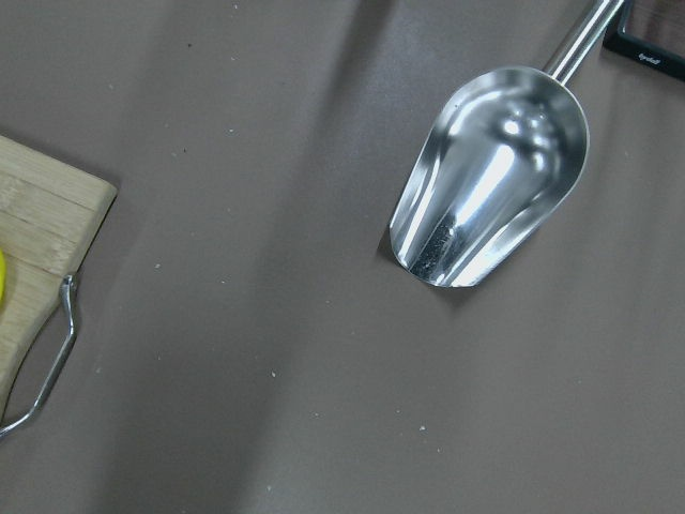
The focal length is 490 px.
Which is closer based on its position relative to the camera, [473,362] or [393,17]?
[473,362]

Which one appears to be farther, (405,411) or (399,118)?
(399,118)

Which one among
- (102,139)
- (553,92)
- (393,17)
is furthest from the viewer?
(393,17)

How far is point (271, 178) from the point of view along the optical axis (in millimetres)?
338

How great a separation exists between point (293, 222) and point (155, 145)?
0.106 m

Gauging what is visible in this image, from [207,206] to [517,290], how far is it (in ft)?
0.719

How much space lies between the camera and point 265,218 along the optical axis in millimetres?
334

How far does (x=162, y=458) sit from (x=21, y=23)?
30.7 centimetres

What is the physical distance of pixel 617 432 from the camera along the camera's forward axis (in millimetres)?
335

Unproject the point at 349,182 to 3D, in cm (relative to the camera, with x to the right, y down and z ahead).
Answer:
(0.4, -5.0, 34.2)

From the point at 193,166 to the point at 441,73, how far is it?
0.188 metres

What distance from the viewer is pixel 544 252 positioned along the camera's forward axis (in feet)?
1.138

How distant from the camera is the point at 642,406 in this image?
33.9 cm

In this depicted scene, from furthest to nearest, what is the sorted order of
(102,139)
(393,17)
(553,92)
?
(393,17) > (102,139) > (553,92)

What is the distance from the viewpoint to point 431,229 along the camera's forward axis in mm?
323

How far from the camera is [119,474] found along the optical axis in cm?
30.5

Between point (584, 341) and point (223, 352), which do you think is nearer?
point (223, 352)

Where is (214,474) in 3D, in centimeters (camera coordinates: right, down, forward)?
(-8.1, 13.8, 31.0)

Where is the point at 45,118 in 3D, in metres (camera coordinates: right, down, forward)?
(-0.199, -0.092, 0.330)

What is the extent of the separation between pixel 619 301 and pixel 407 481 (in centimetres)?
19.2

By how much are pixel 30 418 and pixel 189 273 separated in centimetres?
12.9

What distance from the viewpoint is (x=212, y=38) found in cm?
34.7

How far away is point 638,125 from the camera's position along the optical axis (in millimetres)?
366
